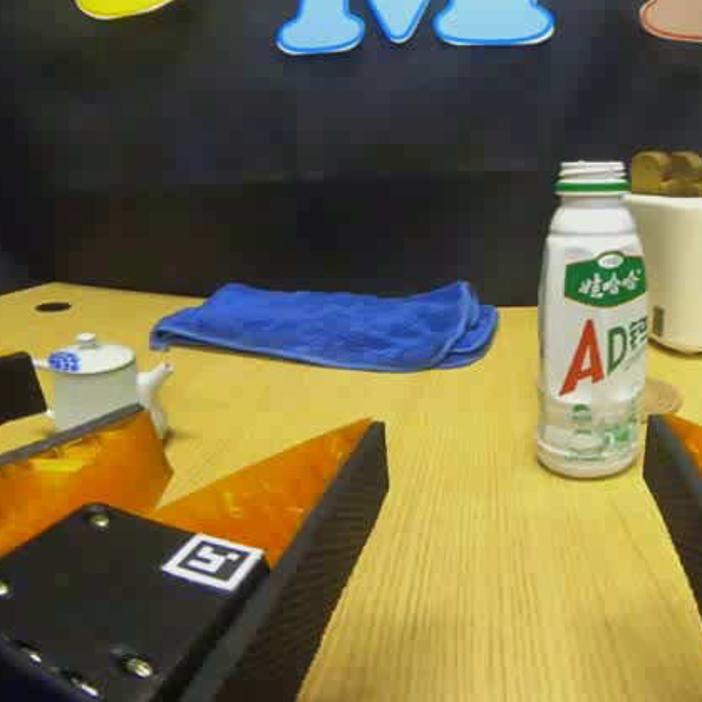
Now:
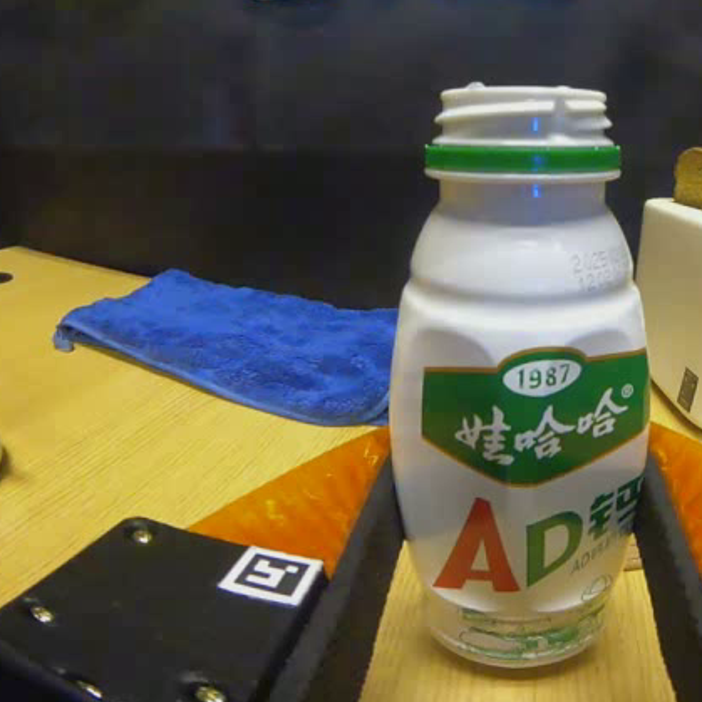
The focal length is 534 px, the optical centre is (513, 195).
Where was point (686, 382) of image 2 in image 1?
[656, 315]
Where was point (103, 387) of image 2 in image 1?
[212, 370]
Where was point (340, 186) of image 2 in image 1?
[373, 202]
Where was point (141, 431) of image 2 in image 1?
[263, 393]
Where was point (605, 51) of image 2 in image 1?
[568, 85]
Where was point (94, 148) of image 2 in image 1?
[141, 184]
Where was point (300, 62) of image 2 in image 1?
[332, 105]
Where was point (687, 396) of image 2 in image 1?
[658, 324]
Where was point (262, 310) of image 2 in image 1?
[324, 303]
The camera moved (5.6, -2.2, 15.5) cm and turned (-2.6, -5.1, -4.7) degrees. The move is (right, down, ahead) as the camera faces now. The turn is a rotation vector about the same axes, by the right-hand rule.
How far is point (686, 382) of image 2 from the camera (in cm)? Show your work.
Match in image 1: (656, 315)
Lens distortion: too large to triangulate
Depth by eye ≈ 33.1 cm
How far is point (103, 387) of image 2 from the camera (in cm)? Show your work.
Match in image 1: (212, 370)
Lens distortion: too large to triangulate
Depth by eye ≈ 29.0 cm
